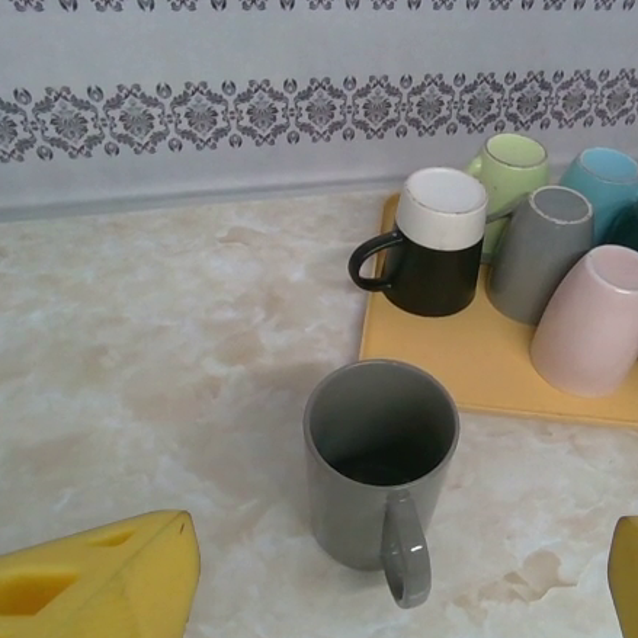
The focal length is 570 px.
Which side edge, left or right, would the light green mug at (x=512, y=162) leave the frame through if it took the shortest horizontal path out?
right

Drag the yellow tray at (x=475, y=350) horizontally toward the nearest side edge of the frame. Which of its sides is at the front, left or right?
right

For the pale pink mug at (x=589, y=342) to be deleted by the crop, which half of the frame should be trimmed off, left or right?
right

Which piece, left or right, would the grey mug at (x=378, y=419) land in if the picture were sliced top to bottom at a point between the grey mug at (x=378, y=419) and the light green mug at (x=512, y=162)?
left

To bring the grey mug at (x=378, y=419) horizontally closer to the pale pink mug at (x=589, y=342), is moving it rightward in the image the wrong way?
no

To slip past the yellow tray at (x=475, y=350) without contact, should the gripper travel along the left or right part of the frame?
left

